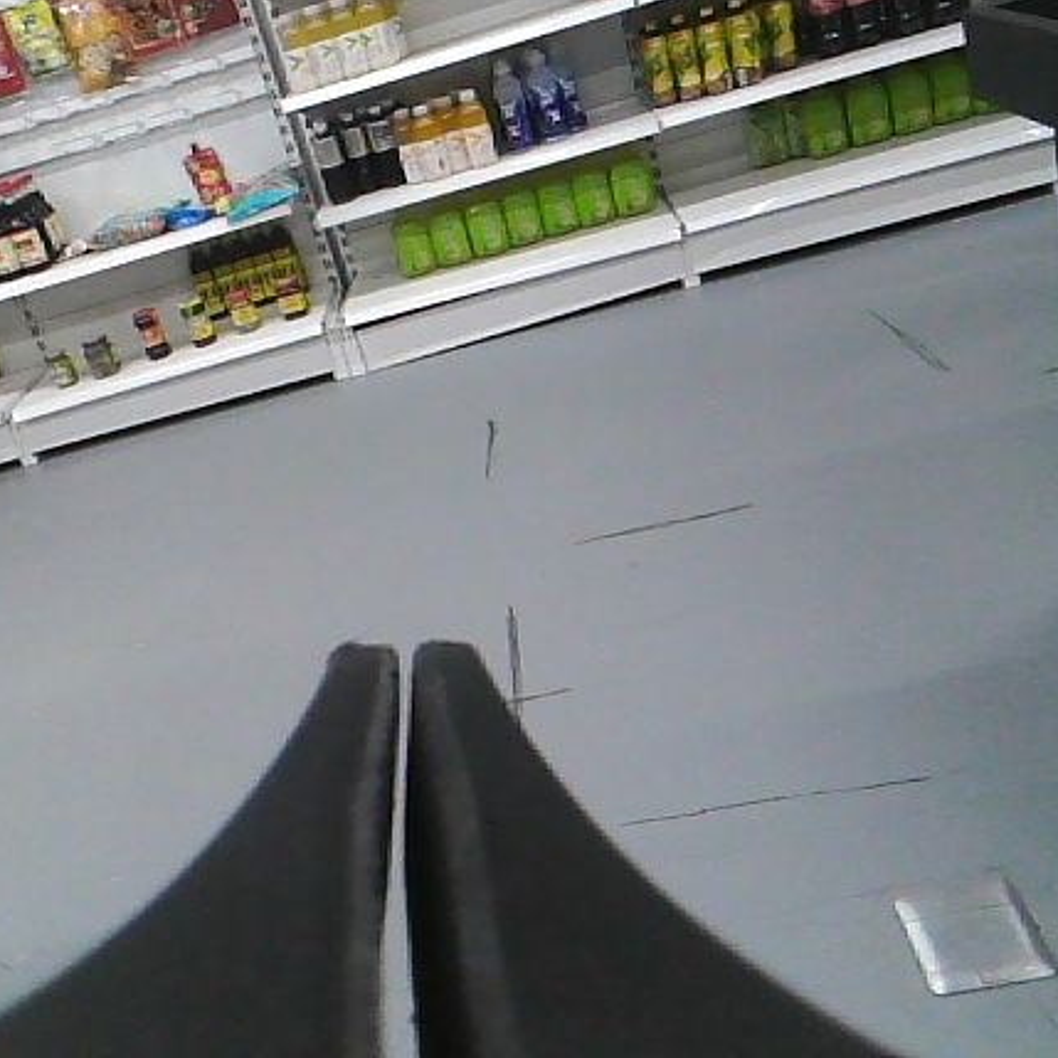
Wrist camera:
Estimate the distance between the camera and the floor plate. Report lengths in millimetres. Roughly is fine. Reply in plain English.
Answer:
The floor plate lies at roughly 1180 millimeters from the camera.
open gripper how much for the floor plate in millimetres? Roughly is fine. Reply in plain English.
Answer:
Side to side, the width of the floor plate is about 118 millimeters.
